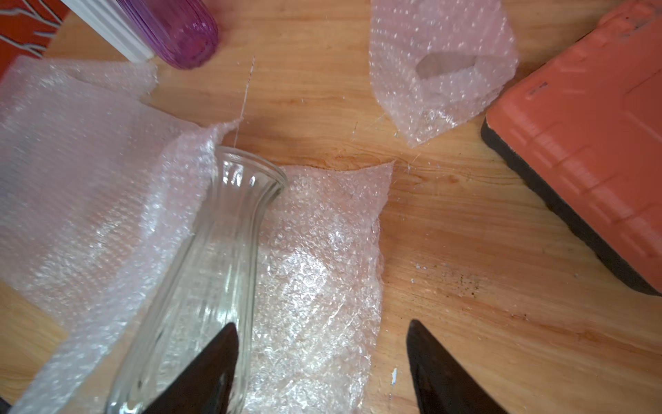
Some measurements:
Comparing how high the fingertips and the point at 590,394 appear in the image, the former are higher.
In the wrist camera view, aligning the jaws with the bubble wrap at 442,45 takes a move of 8.8 centimetres right and 10.9 centimetres up.
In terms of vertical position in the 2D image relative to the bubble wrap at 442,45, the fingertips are further down.
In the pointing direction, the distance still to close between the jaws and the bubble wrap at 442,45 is 14.5 centimetres.
